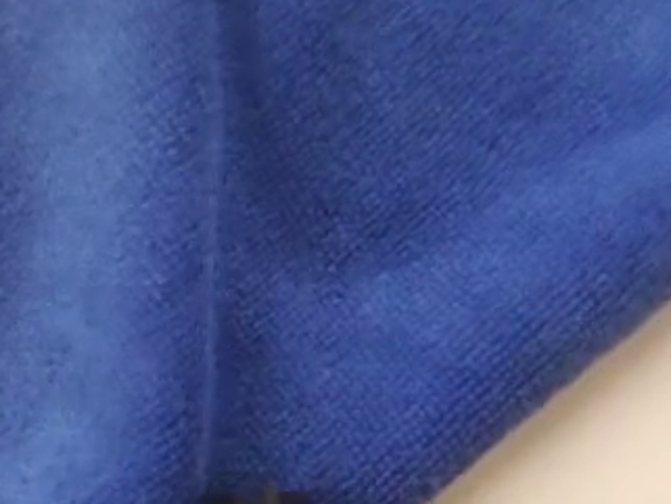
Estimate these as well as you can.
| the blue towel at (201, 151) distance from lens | 4.9 inches |
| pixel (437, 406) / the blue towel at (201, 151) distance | 1.7 inches |
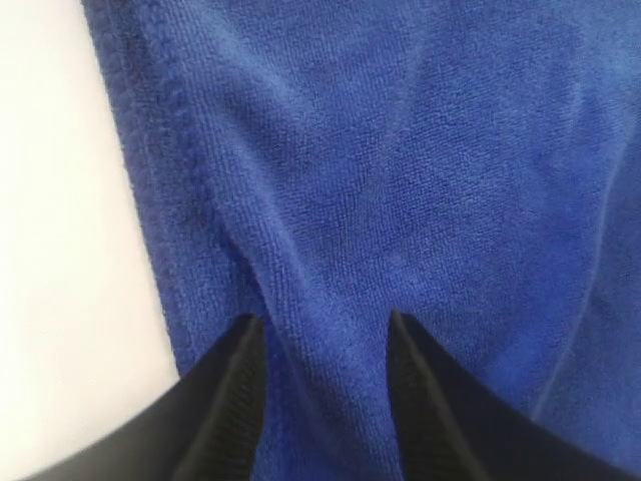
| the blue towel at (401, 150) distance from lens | 5.8 inches |
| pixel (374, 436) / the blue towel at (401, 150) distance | 3.3 inches |
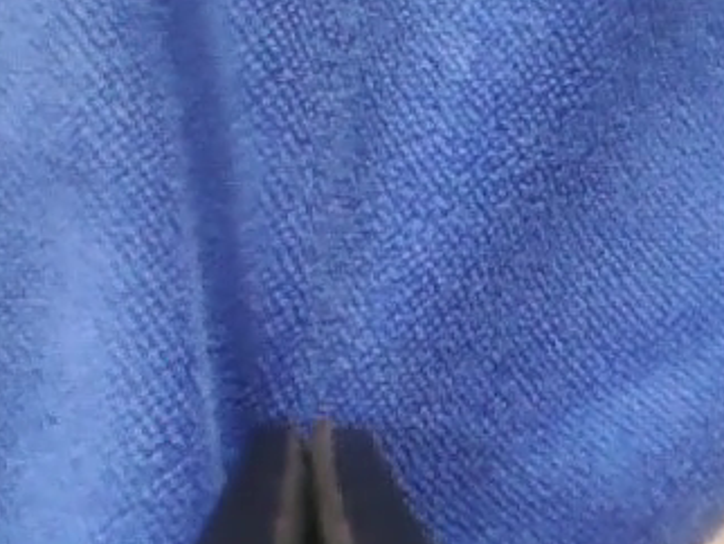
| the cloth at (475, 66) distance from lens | 4.9 inches |
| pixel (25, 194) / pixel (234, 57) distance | 1.1 inches |
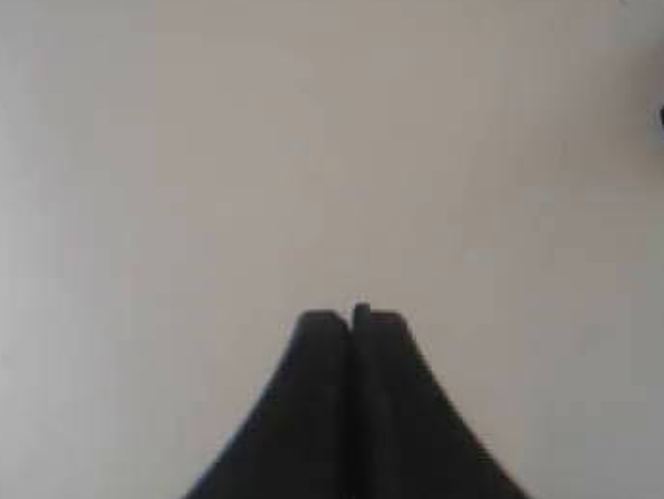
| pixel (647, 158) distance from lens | 12.5 inches |
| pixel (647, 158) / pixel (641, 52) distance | 2.4 inches |
